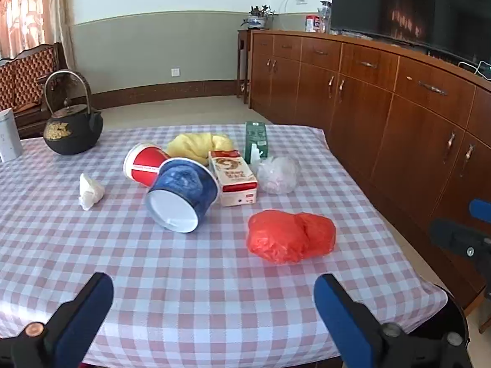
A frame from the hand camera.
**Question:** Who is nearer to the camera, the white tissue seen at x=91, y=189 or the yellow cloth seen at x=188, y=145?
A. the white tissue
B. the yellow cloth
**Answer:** A.

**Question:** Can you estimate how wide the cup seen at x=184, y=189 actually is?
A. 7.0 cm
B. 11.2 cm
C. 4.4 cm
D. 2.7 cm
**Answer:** A.

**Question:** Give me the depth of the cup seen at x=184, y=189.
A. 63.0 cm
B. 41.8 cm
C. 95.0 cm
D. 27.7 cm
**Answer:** D.

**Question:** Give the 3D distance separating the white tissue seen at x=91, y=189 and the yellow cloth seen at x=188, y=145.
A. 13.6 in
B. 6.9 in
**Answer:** B.

